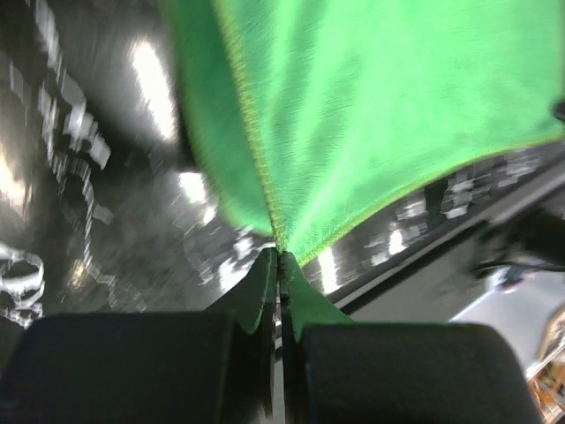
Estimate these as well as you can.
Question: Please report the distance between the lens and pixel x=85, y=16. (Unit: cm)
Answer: ~14.3 centimeters

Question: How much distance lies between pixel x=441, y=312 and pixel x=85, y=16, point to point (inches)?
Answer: ~17.2 inches

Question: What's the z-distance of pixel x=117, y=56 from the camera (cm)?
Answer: ~15.4 centimeters

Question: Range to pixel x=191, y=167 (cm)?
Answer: ~19.3 centimeters

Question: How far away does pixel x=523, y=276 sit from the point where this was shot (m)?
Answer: ~0.492 meters

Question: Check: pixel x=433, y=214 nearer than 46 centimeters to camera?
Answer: yes

